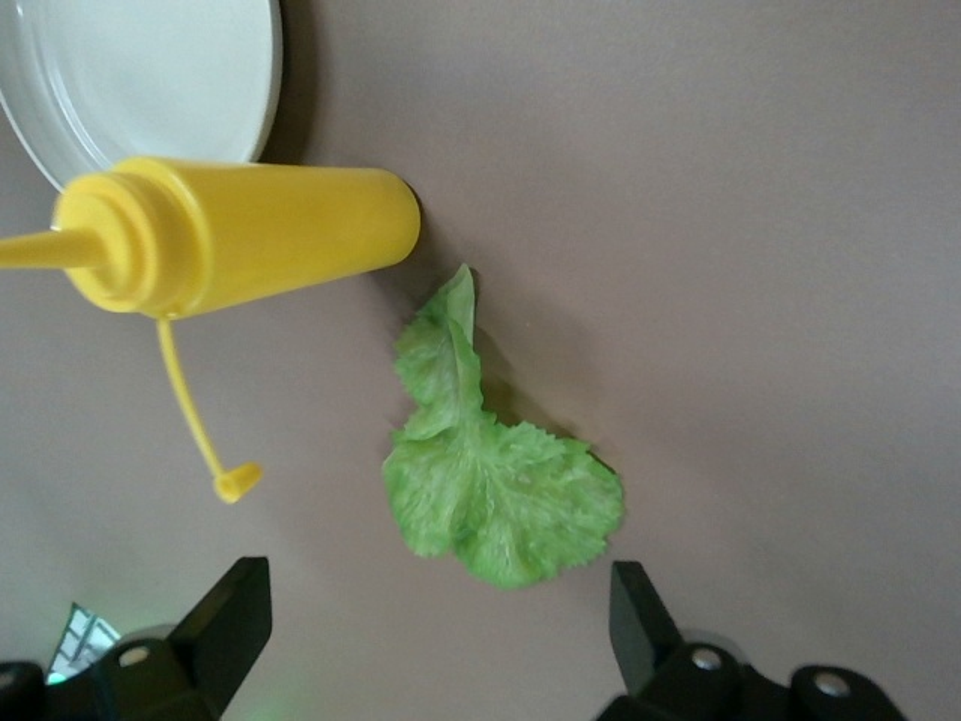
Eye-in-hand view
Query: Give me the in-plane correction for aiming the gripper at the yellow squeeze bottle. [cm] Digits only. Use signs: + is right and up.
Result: -7.5, +9.3
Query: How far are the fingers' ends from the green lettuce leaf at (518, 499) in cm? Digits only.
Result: 12.8
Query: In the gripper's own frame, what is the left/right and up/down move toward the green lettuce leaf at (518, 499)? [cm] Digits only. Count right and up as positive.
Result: +2.9, -2.2
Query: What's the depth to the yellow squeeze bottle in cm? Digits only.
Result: 15.3
